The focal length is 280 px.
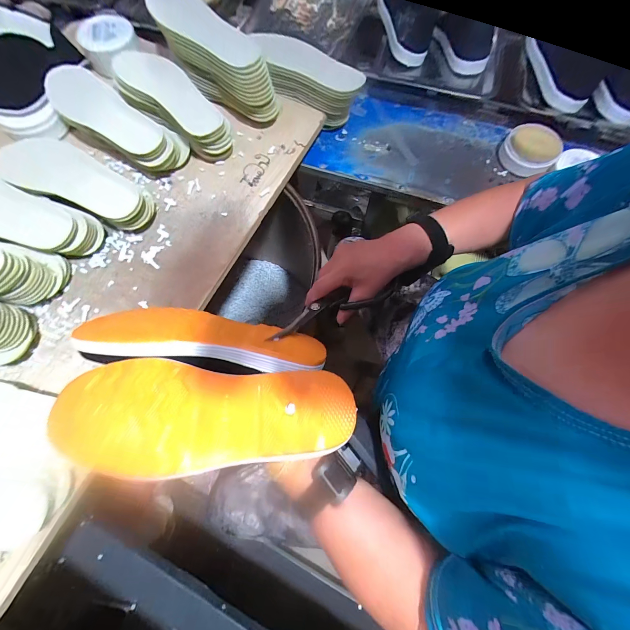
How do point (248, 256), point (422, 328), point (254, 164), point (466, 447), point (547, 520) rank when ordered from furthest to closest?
point (248, 256) > point (254, 164) > point (422, 328) > point (466, 447) > point (547, 520)

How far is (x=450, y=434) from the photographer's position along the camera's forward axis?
0.198m

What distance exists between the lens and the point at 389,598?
0.226m

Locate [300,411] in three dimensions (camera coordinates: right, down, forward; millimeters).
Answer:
(-13, 85, 244)

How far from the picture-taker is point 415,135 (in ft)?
2.013

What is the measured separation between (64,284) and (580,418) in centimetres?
59.8

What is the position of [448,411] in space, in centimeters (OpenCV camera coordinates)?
(10.0, 7.2, 20.8)

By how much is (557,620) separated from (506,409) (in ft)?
0.311

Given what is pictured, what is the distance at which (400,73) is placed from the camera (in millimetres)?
607

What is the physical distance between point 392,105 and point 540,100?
299 mm

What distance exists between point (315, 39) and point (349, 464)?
42.31 inches

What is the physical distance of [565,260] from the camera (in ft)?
0.689

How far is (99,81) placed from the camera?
18.45 inches

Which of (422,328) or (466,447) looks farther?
(422,328)

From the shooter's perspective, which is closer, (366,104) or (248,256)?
(366,104)

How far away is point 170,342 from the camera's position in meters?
0.263

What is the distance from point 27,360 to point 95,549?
0.362 metres

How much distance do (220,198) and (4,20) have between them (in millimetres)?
537

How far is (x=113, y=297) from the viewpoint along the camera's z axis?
429 millimetres

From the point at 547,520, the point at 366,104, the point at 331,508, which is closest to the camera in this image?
the point at 547,520

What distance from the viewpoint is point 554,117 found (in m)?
0.547

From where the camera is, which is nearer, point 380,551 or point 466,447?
point 466,447

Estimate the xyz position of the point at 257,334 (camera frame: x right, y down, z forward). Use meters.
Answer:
(-0.065, 0.022, 0.314)
